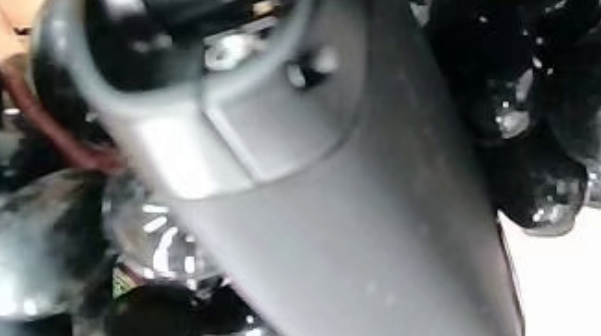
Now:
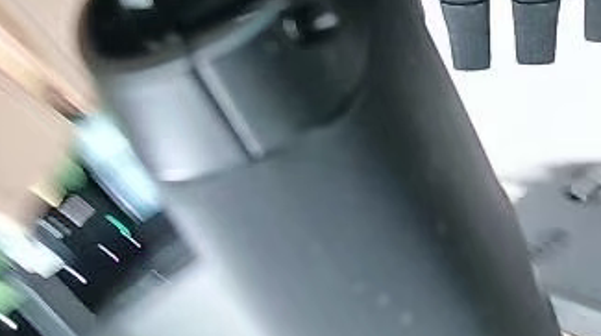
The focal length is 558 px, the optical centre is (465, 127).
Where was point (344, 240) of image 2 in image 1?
moved
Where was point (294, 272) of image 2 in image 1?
moved
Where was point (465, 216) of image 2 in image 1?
on the gripper
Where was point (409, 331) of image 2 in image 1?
moved
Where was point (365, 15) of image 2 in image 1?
on the gripper
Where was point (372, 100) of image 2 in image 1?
on the gripper
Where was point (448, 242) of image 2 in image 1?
on the gripper
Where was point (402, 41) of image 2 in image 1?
on the gripper
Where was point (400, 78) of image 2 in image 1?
on the gripper
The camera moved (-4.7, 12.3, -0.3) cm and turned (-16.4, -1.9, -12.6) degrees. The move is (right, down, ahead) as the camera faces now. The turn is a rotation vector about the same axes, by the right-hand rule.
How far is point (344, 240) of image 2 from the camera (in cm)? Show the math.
In image 1: it moved, so can't triangulate
Depth by eye: about 6.5 cm
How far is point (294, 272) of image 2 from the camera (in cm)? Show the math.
In image 1: it moved, so can't triangulate
Depth by eye: about 6.5 cm
